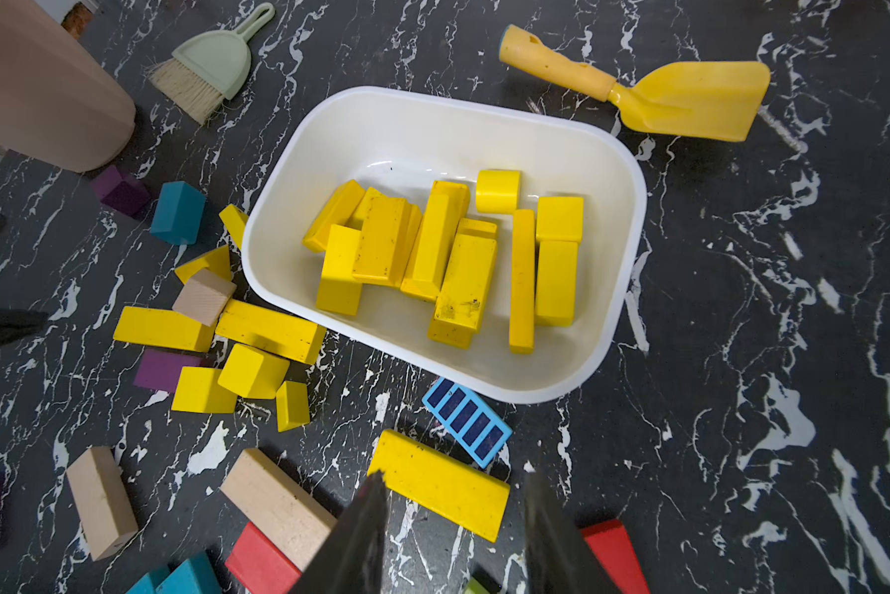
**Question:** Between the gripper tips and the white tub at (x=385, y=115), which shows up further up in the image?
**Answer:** The white tub at (x=385, y=115) is further up in the image.

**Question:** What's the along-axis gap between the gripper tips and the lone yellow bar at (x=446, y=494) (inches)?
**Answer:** That'd be 2.9in.

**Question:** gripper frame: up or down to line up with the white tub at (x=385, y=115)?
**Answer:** The gripper should go up.

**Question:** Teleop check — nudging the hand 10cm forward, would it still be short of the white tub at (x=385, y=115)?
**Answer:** Yes.

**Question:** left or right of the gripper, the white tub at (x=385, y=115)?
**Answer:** The answer is left.

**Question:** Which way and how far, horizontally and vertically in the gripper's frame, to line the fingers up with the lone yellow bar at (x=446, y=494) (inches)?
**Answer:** Go 0.3in left and 4.2in down.

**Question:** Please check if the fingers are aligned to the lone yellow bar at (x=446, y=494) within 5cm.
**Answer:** No.

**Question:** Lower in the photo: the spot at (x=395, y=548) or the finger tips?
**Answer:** The spot at (x=395, y=548) is lower in the photo.

